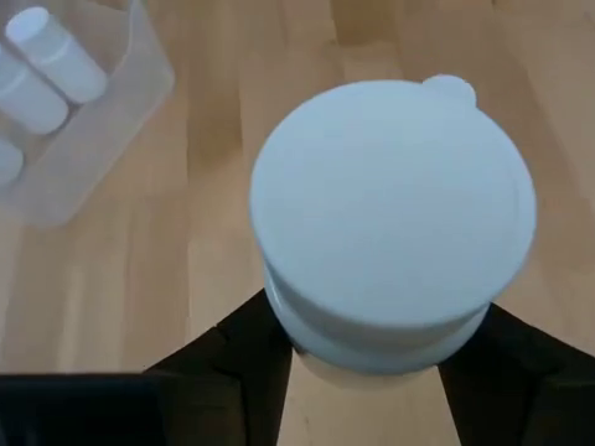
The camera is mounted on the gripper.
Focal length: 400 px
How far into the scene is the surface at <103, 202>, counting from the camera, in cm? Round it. 33 cm
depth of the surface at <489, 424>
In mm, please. 70 mm
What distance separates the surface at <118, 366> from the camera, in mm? 271 mm
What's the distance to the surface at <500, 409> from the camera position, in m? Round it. 0.07 m
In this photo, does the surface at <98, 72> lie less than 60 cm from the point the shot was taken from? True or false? true
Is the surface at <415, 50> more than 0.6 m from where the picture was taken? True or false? false
